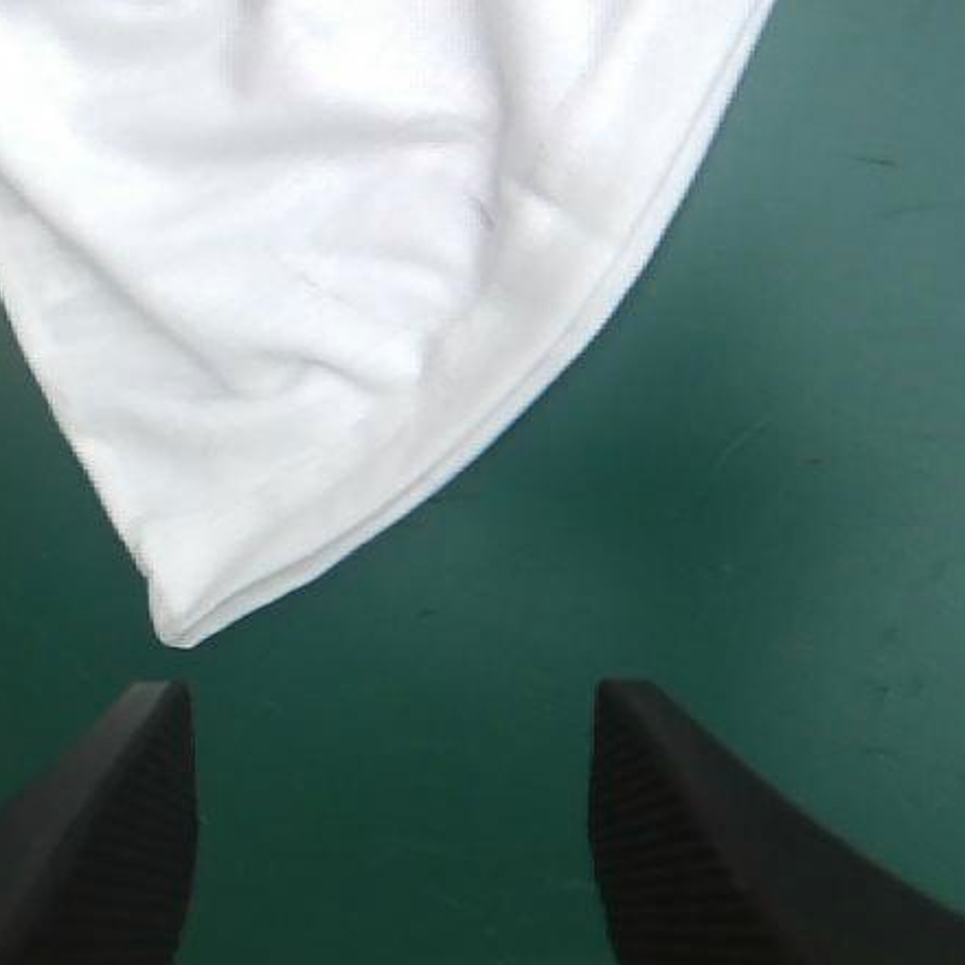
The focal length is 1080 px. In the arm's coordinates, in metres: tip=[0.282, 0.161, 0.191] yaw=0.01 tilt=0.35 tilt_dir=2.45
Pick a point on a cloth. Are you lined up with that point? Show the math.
Cloth: at (299, 240)
Where the gripper would land: (523, 559)
Error right in the image ~ -0.050 m
Error up in the image ~ 0.067 m
Image right, in the arm's axes = (cos(yaw), sin(yaw)) = (cos(0.01), sin(0.01)) = (1.000, 0.010)
Image up, in the arm's axes = (-sin(yaw), cos(yaw)) = (-0.010, 1.000)
Move = error right * image right + error up * image up = -0.050 * (1.000, 0.010) + 0.067 * (-0.010, 1.000) = (-0.051, 0.067) m
New position = tip + move = (0.282, 0.161) + (-0.051, 0.067) = (0.231, 0.228) m
Length of the move = sqrt((-0.051)**2 + 0.067**2) = 0.084 m
Lined up (within 0.02 m)? 0.084 >= 0.02, so no
